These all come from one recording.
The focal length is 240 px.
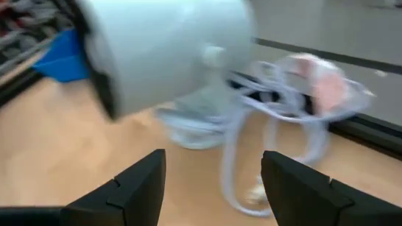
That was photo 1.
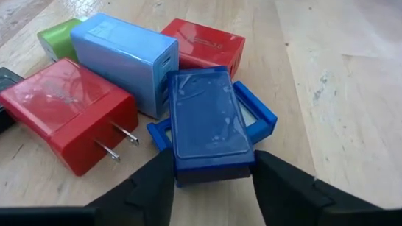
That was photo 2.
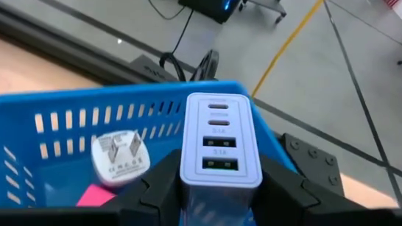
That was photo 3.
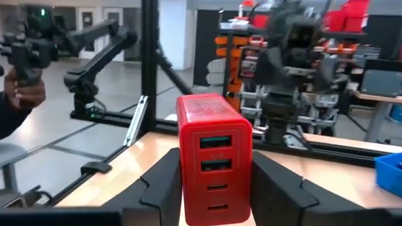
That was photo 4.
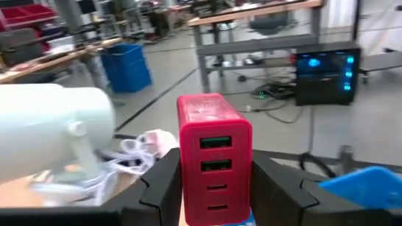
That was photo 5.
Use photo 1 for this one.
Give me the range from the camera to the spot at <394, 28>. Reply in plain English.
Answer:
The depth of the spot at <394, 28> is 152.5 centimetres.
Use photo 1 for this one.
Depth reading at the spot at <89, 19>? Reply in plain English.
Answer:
The spot at <89, 19> appears at a camera distance of 16.0 centimetres.
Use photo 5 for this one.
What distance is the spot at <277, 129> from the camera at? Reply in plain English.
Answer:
The distance between the lens and the spot at <277, 129> is 188.4 centimetres.
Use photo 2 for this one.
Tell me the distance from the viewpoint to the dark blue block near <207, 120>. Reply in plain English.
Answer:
Looking through the camera, the dark blue block near <207, 120> is about 11.2 centimetres away.
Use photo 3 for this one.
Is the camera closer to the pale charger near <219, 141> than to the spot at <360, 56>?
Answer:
Yes
